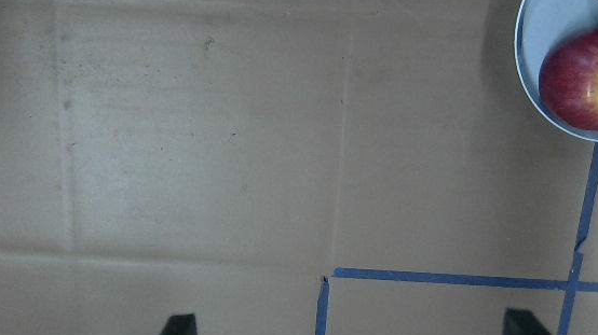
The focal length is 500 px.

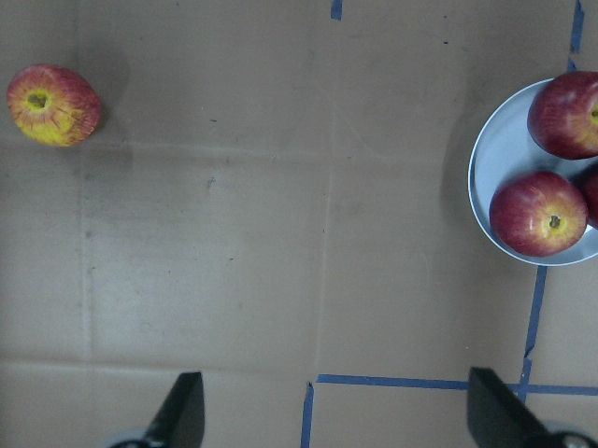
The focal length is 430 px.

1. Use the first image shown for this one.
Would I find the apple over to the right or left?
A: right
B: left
A
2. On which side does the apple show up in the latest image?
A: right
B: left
B
